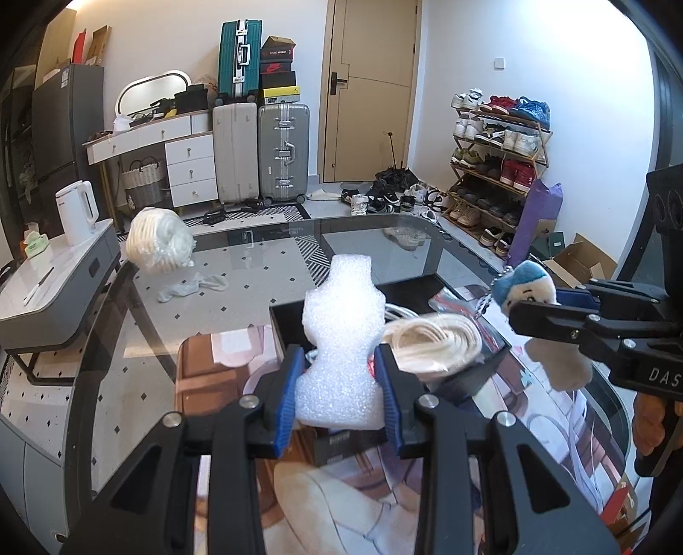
What distance is the toy at column 527, row 288 from the camera at? No need to be exact. Answer: ~0.1 m
Which is nearer to the camera, would you say: the black open box at column 282, row 318 or the shoe rack at column 495, row 167? Answer: The black open box
what's the real distance the black open box at column 282, row 318 to the shoe rack at column 495, row 167
No need to be exact. Answer: ~1.7 m
So how far away from us is the point at column 178, row 310 in this picture? No need to be exact. Answer: ~0.3 m
For this image, determine the depth of the crumpled white cloth at column 190, row 288. No need to be exact. Answer: ~0.3 m
Checking: how far is the point at column 159, row 334 from my camera right now? No need to be exact. Answer: ~0.3 m
How much distance separates the camera from the point at column 459, row 83? No need to be exact. Answer: ~1.5 m
Is the separation between the point at column 481, row 135 and the camera under 2.1 m? True or false? Answer: True
